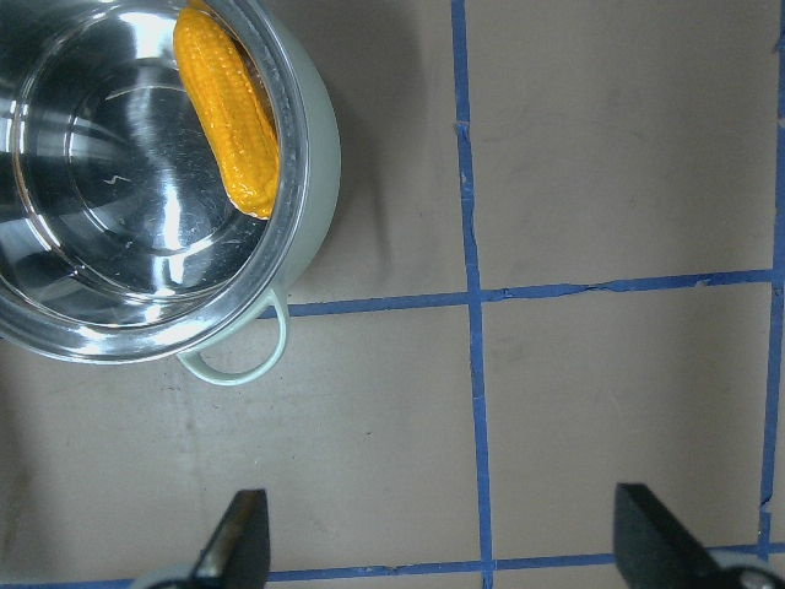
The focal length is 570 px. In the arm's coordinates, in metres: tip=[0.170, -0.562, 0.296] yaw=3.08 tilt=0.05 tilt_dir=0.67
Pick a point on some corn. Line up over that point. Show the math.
Corn: pixel (222, 91)
Going straight down, the gripper lands at: (425, 321)
Gap right in the picture ≈ -0.121 m
Gap up in the picture ≈ 0.157 m
Picture right, in the arm's axes = (cos(yaw), sin(yaw)) = (cos(3.08), sin(3.08)) = (-0.998, 0.062)
Picture up, in the arm's axes = (-sin(yaw), cos(yaw)) = (-0.062, -0.998)
Move = gap right × picture right + gap up × picture up = -0.121 × (-0.998, 0.062) + 0.157 × (-0.062, -0.998) = (0.111, -0.164) m
Goal = tip + move = (0.170, -0.562) + (0.111, -0.164) = (0.281, -0.726) m
Length of the move = √(0.111² + (-0.164)²) = 0.198 m
Lined up before the move (within 0.02 m)? 0.198 ≥ 0.02, so no
